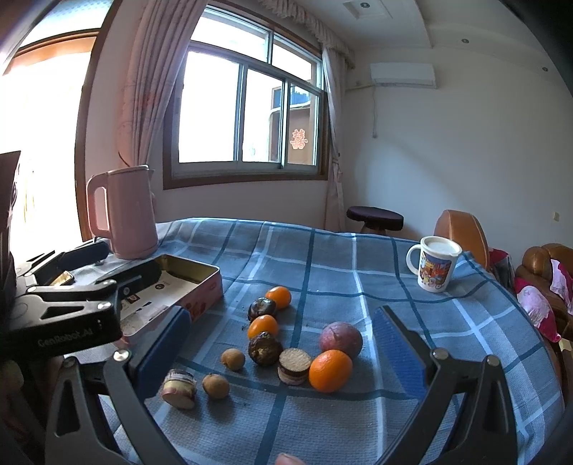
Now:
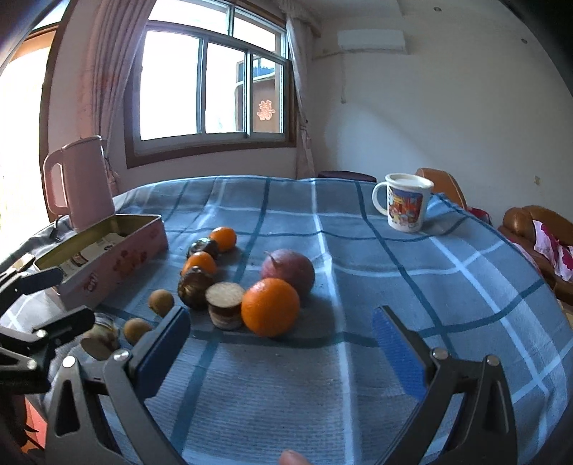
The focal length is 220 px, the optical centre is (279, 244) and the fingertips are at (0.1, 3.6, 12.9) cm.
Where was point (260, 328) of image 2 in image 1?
[323, 388]
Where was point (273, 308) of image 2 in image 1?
[336, 375]
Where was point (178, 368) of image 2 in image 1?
[255, 415]
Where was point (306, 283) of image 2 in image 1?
[357, 351]
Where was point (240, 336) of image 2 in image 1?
[302, 390]
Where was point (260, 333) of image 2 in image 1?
[321, 390]
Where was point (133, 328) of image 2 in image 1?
[214, 385]
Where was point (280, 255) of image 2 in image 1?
[339, 329]
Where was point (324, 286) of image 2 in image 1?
[366, 349]
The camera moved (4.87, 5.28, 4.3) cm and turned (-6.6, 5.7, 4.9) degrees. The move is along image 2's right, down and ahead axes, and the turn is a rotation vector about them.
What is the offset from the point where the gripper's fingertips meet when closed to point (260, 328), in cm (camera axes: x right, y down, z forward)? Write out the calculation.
Match in image 1: (323, 388)
Lens distortion: too large to triangulate
Depth ≈ 15.1 cm
Right of the camera ≈ -1.4 cm
Down from the camera ≈ 6.1 cm
Offset = (right, down, depth) − fingertips = (-1.4, 6.1, 15.1) − (0.1, 3.6, 12.9) = (-1.5, 2.5, 2.2) cm
Would closing now pinch that exact spot? no
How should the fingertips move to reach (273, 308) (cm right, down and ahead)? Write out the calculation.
Match in image 1: (336, 375)
Lens distortion: too large to triangulate
Depth ≈ 15.0 cm
Right of the camera ≈ -0.5 cm
Down from the camera ≈ 4.5 cm
Offset = (right, down, depth) − fingertips = (-0.5, 4.5, 15.0) − (0.1, 3.6, 12.9) = (-0.6, 0.9, 2.1) cm
Would closing now pinch that exact spot? no
